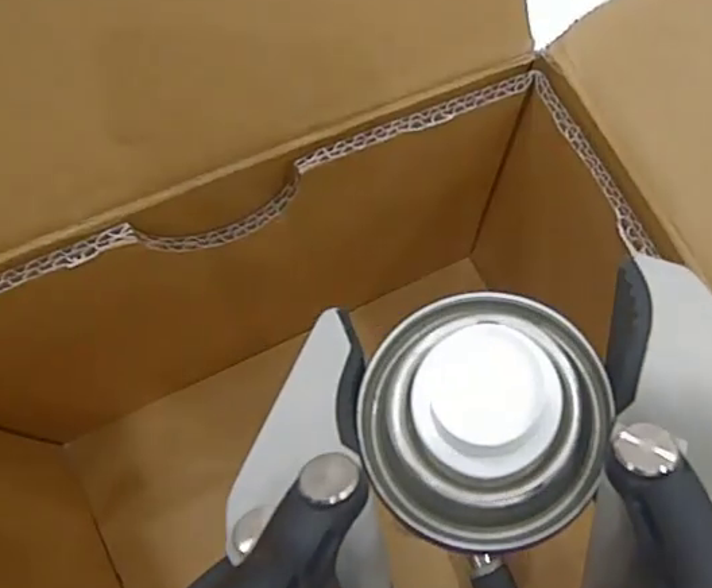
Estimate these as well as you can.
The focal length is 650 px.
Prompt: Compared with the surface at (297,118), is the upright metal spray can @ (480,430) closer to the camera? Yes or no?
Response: yes

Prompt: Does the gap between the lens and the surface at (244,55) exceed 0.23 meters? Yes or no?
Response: no

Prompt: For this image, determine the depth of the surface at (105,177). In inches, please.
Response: 7.3 inches

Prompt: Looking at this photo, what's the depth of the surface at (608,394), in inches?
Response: 4.0 inches

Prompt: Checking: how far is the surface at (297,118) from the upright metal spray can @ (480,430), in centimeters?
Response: 12.0 centimeters

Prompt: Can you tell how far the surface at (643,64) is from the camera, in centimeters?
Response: 19.9 centimeters

